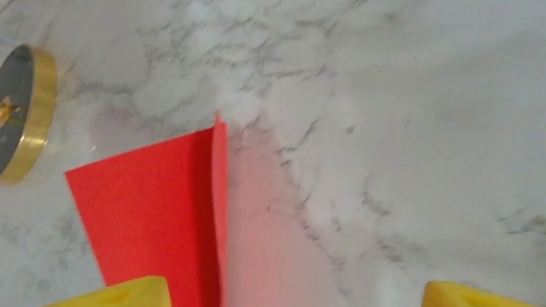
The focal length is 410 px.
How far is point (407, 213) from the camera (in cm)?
16.5
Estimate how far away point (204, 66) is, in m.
0.269
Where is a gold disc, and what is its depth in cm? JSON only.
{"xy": [13, 138], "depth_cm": 40.6}
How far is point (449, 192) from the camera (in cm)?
15.7
